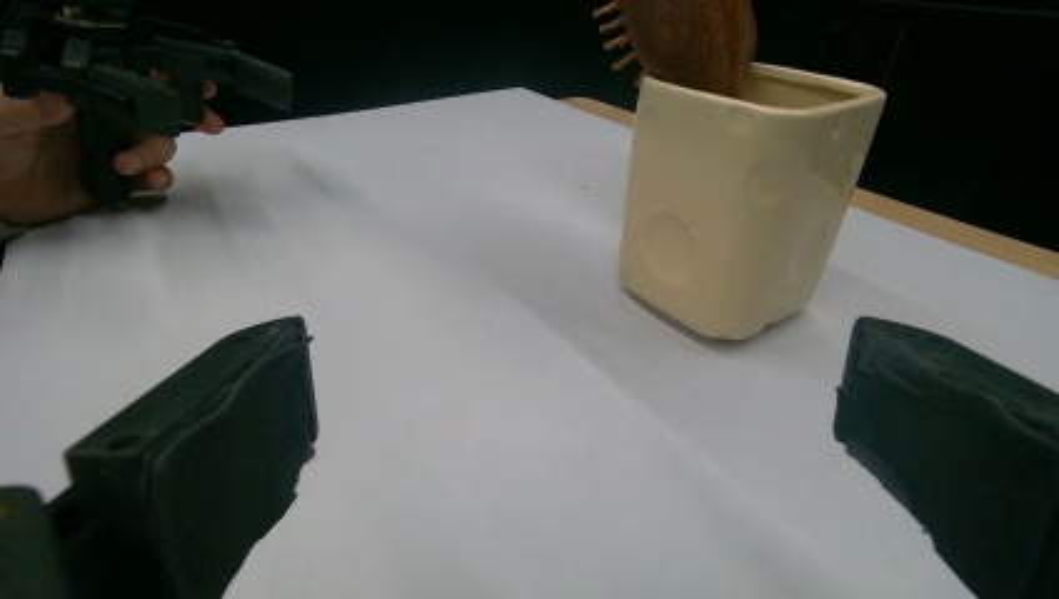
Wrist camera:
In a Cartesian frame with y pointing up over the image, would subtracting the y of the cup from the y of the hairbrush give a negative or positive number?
Positive.

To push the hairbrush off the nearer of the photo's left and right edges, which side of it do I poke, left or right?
Left.

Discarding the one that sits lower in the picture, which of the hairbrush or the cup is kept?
The hairbrush.

